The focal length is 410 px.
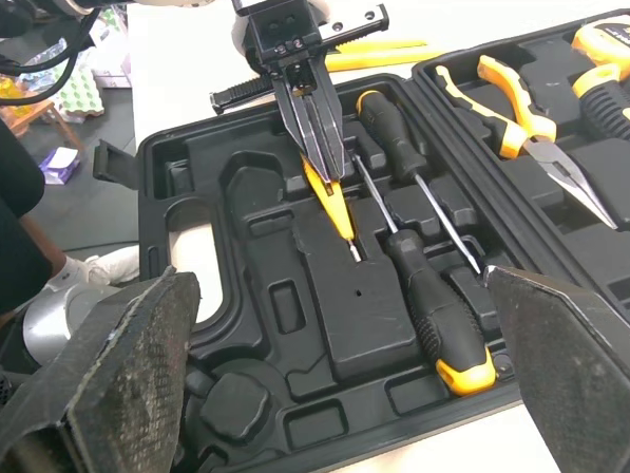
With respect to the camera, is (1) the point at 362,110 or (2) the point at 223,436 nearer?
(2) the point at 223,436

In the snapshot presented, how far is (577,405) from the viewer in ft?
0.217

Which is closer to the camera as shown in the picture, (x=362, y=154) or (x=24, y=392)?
(x=24, y=392)

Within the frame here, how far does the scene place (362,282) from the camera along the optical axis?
0.203 m

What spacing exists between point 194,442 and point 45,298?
0.908 feet

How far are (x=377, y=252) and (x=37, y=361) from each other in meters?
0.312

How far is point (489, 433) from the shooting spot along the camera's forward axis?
16.6 centimetres

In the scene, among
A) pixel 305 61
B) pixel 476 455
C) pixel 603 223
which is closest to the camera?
pixel 476 455

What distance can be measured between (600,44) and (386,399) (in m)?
0.276

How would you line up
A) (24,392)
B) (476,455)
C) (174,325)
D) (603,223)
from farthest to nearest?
1. (603,223)
2. (476,455)
3. (174,325)
4. (24,392)

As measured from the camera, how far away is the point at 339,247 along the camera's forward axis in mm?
217

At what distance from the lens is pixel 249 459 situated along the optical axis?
165mm

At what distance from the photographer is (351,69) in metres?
0.354

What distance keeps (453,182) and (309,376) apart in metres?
0.132

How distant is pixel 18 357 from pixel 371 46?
1.283ft

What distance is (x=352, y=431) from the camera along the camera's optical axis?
6.63 inches

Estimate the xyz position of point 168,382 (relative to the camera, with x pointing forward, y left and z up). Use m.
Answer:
(0.076, 0.027, -0.027)

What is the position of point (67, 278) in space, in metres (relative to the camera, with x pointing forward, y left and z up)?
(0.971, 0.585, -0.098)

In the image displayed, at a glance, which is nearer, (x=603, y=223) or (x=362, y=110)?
(x=603, y=223)

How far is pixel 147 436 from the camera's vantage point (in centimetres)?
6.6

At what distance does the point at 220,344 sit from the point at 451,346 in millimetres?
103

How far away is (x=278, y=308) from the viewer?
0.696ft

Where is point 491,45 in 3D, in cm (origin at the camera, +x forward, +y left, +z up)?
(29.5, -12.7, 13.7)
